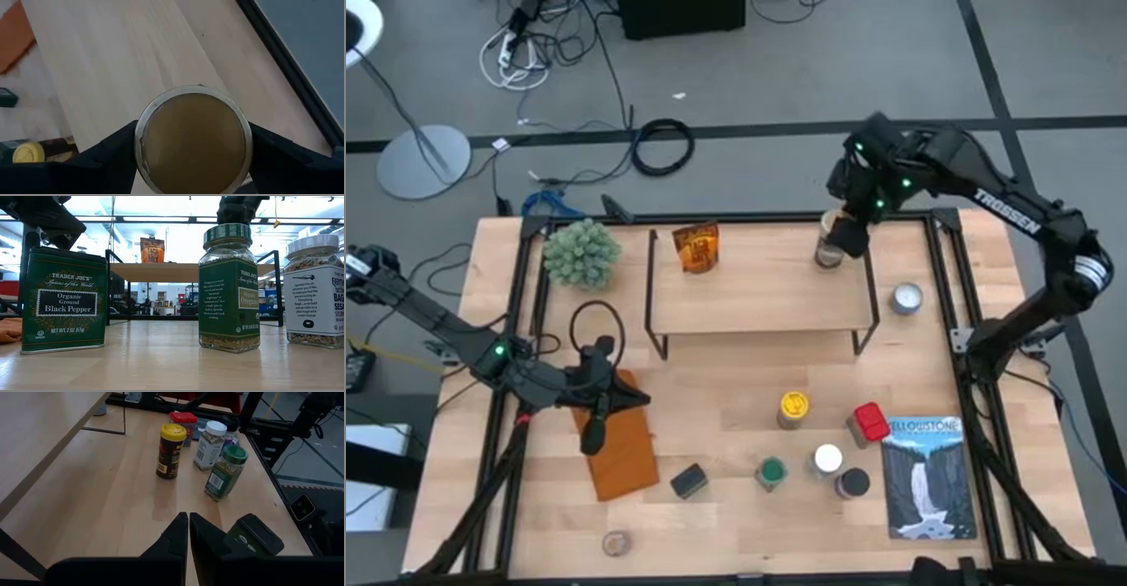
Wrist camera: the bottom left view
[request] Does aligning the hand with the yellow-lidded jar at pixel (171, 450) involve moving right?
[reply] no
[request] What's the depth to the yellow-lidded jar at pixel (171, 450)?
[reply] 332 millimeters
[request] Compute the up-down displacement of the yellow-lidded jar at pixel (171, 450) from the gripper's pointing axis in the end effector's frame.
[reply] up: 13 millimeters
